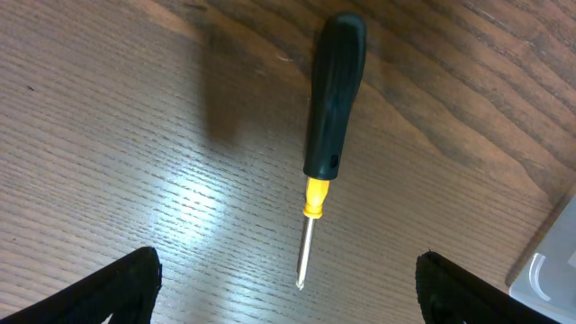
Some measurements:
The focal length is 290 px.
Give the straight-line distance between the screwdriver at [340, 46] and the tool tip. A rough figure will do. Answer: 0.09 meters.
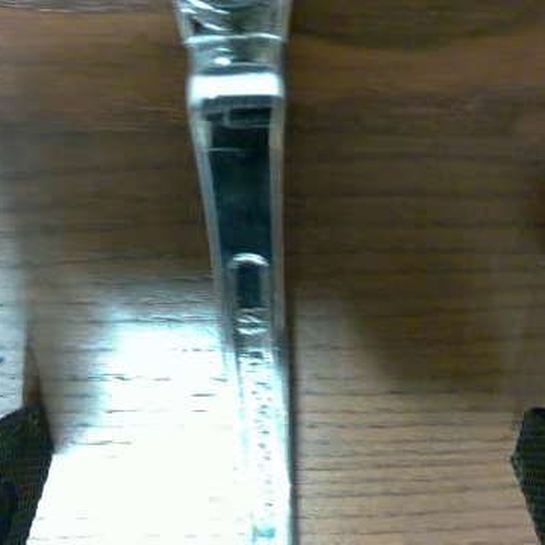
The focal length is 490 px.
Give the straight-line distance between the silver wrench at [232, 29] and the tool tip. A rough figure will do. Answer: 0.07 meters.
